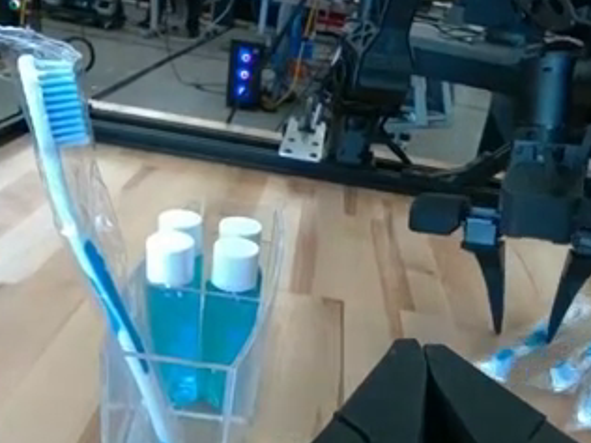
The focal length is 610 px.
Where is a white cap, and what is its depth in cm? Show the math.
Position in the image: (234, 253)
Edges: (233, 292), (237, 238)
Size in pixels = √((237 - 233)² + (292 - 238)²) = 54 px
Actual size ≈ 2.7 cm
Distance from the camera = focal length · actual size / size in pixels = 610 · 2.7 / 54 = 30.5 cm
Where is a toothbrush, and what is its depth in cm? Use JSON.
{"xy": [55, 103], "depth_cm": 19.1}
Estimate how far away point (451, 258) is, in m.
0.58
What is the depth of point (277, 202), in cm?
62.7
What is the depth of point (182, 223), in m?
0.31
